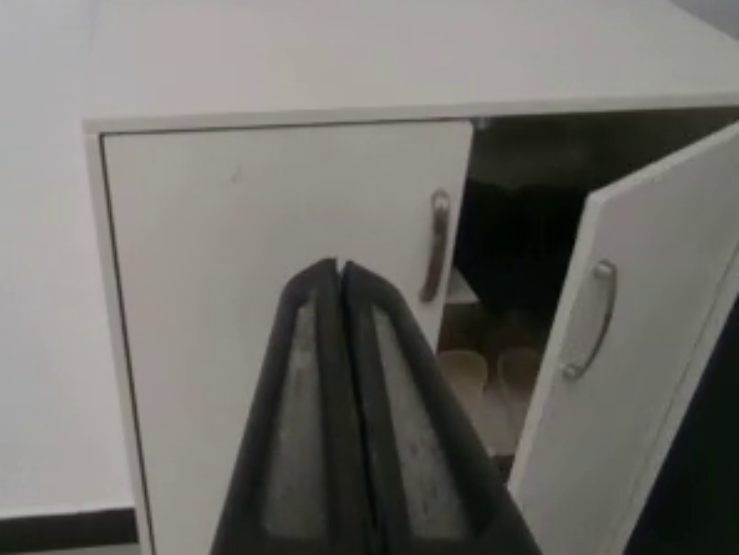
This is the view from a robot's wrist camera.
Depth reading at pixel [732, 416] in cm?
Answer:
90.4 cm
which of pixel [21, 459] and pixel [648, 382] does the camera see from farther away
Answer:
Pixel [21, 459]
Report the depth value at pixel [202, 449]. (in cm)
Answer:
62.9 cm
